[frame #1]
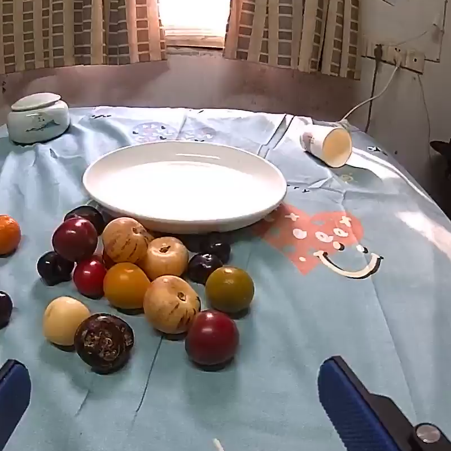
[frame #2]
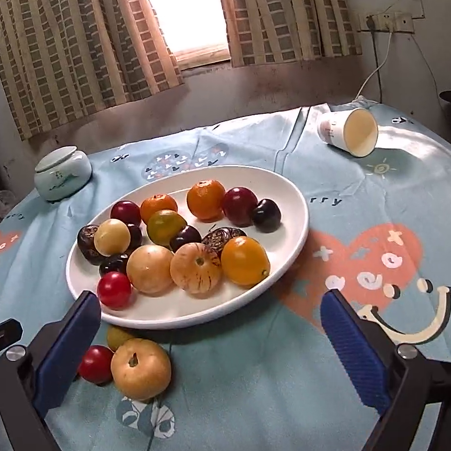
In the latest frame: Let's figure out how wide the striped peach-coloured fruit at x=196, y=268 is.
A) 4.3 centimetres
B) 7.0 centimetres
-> A) 4.3 centimetres
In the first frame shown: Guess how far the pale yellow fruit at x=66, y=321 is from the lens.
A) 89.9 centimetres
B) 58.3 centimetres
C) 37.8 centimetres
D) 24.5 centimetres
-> D) 24.5 centimetres
